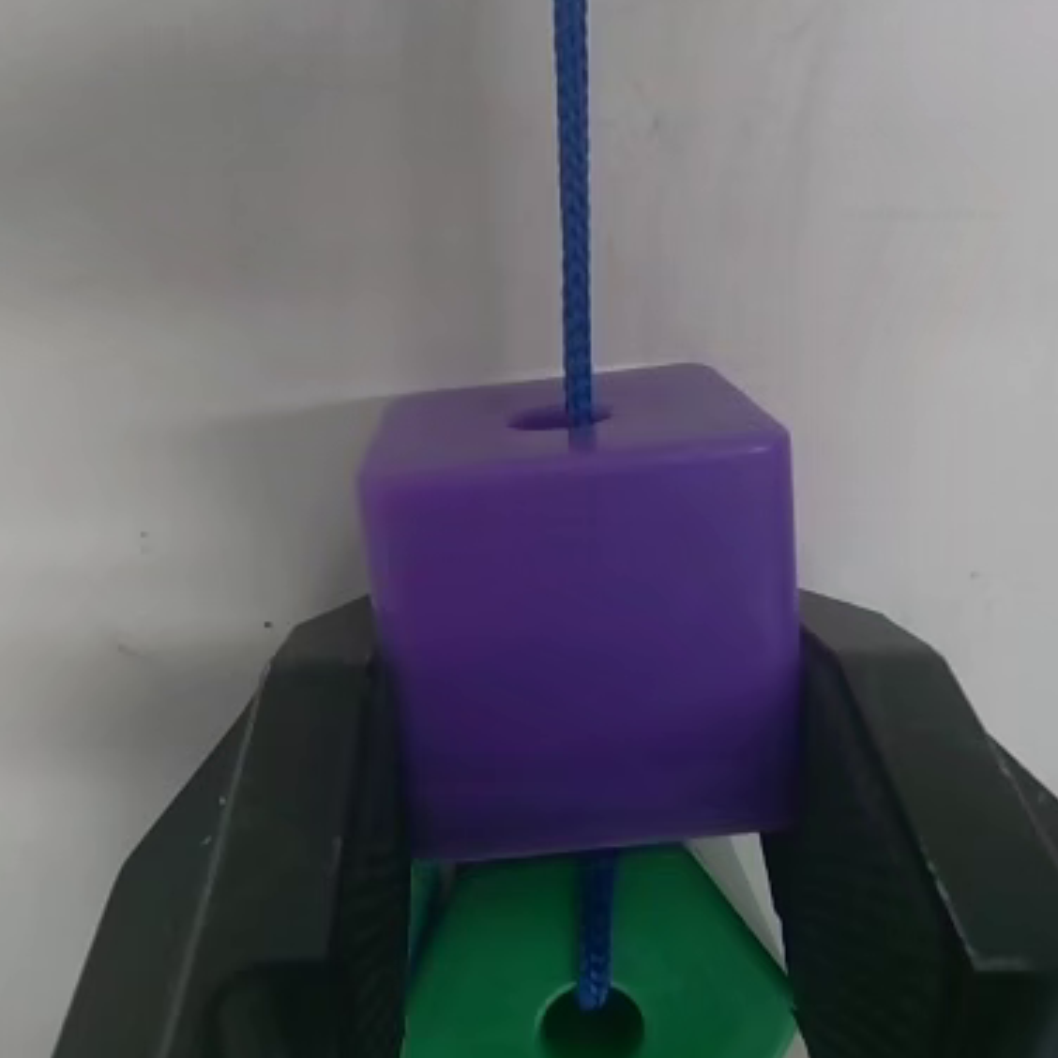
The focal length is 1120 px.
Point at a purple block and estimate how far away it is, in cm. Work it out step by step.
Position in the image: (581, 589)
Edge pixels: (382, 635), (795, 589)
Apparent size = √((795 - 382)² + (635 - 589)²) = 416 px
Physical size ≈ 2.8 cm
Distance from the camera = focal length × physical size / apparent size = 1120 × 2.8 / 416 = 7.5 cm
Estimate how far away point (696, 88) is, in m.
0.09
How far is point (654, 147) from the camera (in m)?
0.09
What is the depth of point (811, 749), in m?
0.08
